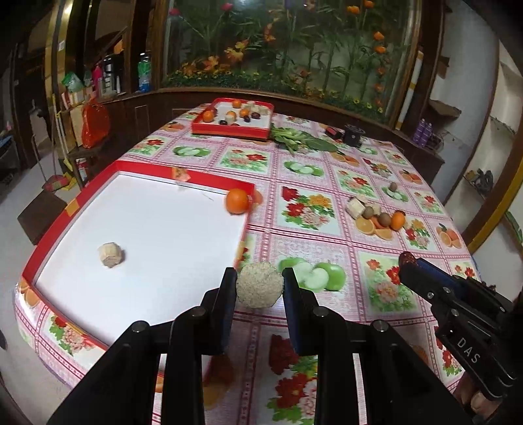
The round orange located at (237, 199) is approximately 0.029 m in width.
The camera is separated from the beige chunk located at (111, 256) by 0.161 m.
